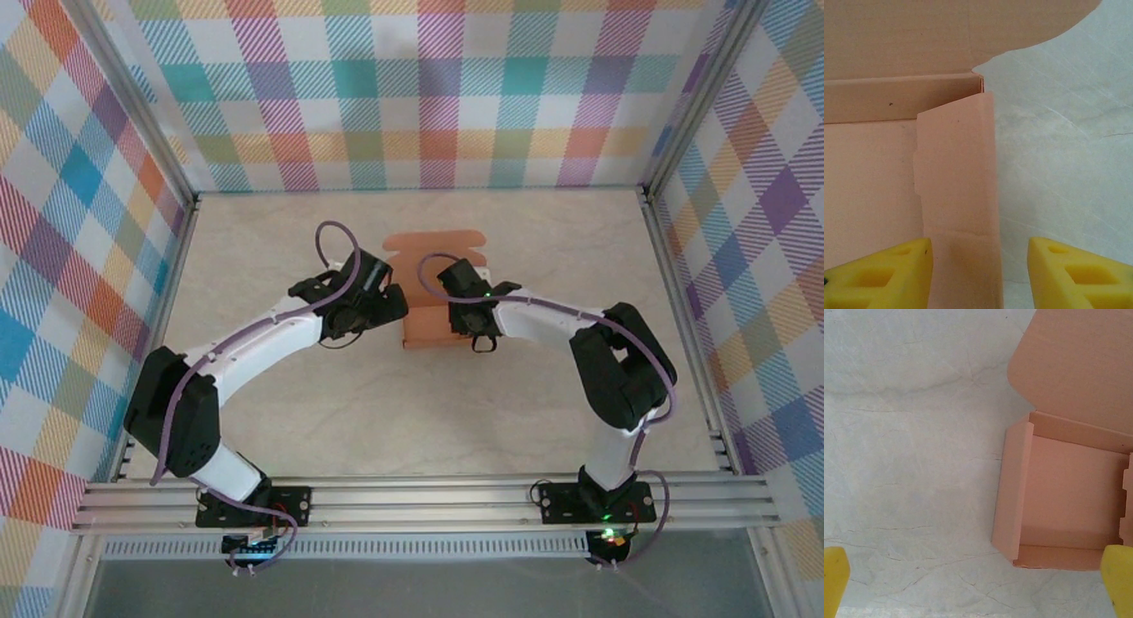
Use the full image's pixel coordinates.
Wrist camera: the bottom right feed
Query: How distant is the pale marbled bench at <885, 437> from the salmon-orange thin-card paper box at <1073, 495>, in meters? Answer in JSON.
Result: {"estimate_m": 0.176}
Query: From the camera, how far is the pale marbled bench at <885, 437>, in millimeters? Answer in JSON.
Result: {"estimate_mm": 192}
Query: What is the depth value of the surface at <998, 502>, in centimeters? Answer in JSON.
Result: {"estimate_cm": 21.3}
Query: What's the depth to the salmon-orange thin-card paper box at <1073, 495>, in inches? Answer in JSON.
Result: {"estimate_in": 9.5}
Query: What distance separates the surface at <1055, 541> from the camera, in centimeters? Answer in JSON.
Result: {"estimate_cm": 23.4}
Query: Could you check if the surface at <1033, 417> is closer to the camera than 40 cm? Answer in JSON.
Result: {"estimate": true}
